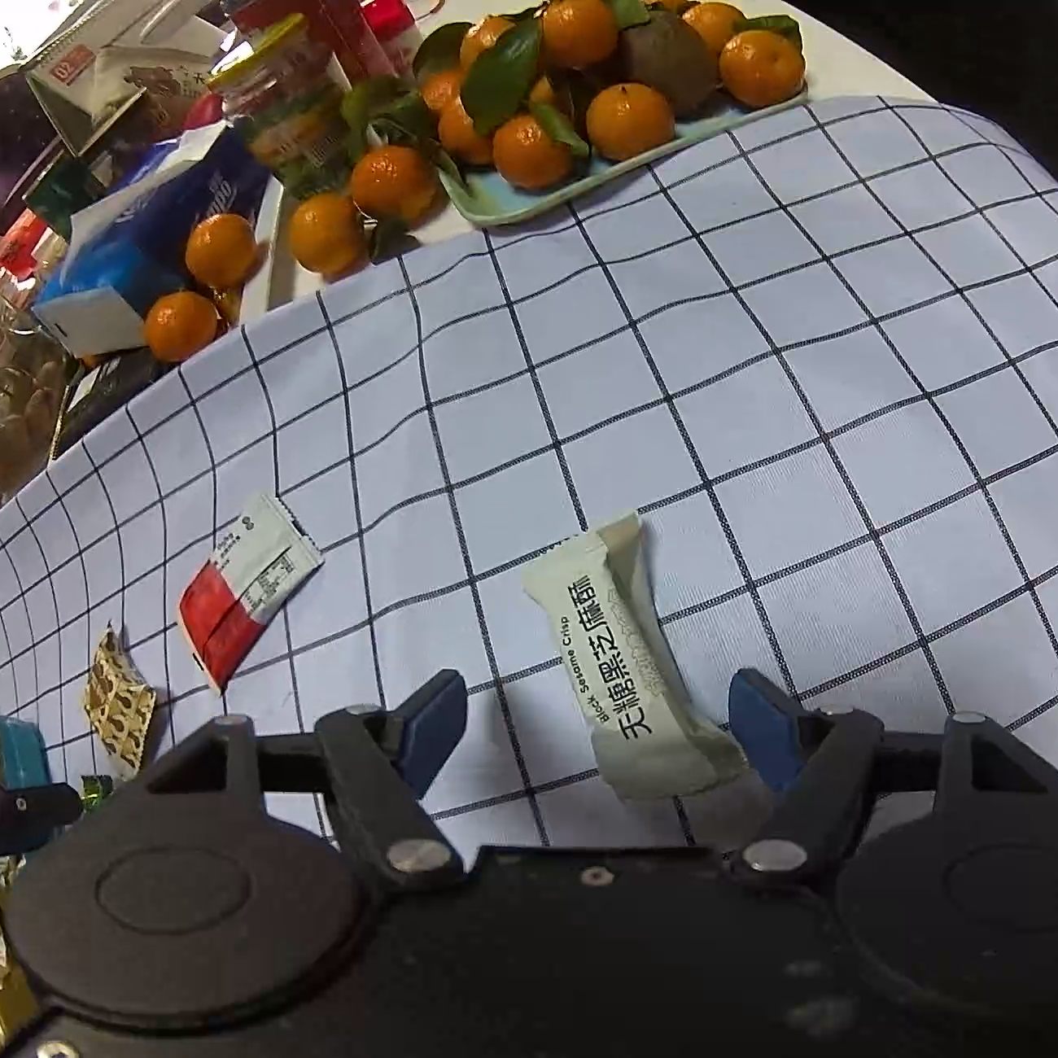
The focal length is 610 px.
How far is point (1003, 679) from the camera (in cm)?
14.5
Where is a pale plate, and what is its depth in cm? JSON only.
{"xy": [594, 177], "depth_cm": 23.2}
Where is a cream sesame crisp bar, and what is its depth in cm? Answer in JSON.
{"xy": [626, 651], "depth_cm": 16.3}
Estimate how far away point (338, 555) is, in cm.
21.5
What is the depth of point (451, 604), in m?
0.195
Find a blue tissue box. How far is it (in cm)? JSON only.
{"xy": [133, 244], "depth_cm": 22.9}
